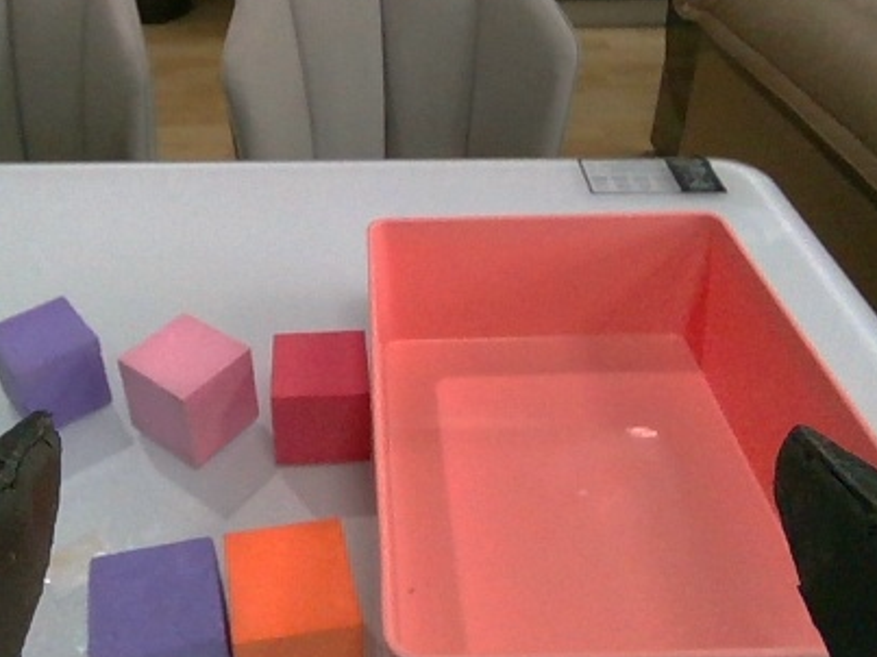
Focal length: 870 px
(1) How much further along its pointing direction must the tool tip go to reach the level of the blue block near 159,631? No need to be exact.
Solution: Close to 0.18 meters.
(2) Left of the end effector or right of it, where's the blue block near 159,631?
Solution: Left, as far as I can tell.
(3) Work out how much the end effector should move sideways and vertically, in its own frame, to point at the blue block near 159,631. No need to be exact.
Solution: It's 0.09 meters left and 0.27 meters down in the gripper's frame.
